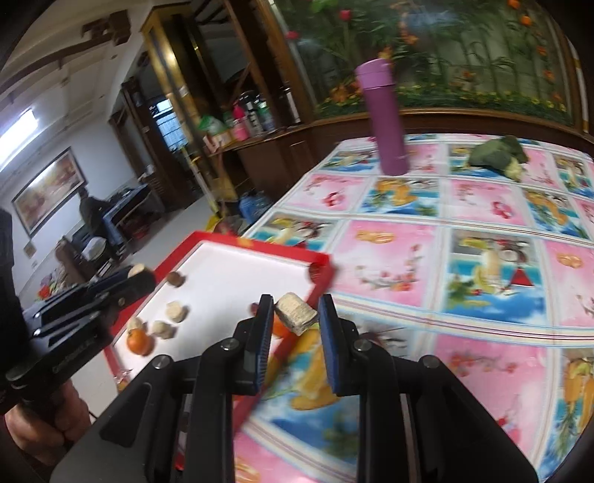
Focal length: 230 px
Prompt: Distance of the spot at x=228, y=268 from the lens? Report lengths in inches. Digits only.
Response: 12.4

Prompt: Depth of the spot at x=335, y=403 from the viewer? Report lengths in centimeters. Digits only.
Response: 14.7

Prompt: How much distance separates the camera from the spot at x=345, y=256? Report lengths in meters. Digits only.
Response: 0.278

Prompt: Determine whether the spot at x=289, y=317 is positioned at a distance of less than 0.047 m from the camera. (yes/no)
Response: No.

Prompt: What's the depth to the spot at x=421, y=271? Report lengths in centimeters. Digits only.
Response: 21.8

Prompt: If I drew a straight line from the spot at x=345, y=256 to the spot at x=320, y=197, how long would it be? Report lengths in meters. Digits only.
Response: 0.171

